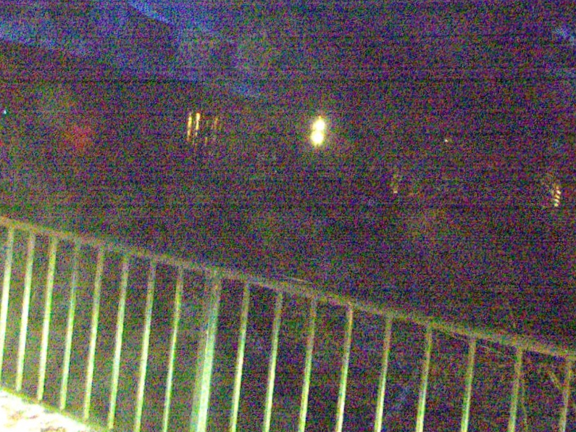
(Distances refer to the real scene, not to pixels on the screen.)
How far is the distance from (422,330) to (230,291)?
947 centimetres

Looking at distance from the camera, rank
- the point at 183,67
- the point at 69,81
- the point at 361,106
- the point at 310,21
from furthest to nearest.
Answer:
1. the point at 361,106
2. the point at 310,21
3. the point at 183,67
4. the point at 69,81

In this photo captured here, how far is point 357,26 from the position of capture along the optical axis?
25.8 meters

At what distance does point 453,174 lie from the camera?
946cm

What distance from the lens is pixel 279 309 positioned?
23590 mm

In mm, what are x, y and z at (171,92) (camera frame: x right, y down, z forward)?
(-2615, -2638, 15557)

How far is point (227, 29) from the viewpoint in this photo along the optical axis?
20.9m

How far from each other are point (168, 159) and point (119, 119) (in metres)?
3.67

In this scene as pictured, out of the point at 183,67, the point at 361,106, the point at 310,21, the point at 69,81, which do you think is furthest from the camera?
the point at 361,106

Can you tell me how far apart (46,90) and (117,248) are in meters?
2.89

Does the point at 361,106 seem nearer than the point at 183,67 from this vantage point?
No

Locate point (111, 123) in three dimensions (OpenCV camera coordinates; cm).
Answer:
(-331, -166, 1295)

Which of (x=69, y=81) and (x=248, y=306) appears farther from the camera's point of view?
(x=248, y=306)

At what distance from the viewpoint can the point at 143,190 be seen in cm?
1373

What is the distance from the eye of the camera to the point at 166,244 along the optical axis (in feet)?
51.4

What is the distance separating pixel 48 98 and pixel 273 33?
1269 cm

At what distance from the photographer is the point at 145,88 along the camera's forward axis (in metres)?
15.5

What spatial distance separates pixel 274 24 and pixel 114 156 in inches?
465

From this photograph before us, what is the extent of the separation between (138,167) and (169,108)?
6.77ft

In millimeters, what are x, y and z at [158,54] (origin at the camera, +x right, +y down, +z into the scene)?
(-2955, -3533, 15805)

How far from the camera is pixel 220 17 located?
2014cm

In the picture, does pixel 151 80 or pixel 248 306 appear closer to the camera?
pixel 151 80

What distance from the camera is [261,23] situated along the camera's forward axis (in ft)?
76.8
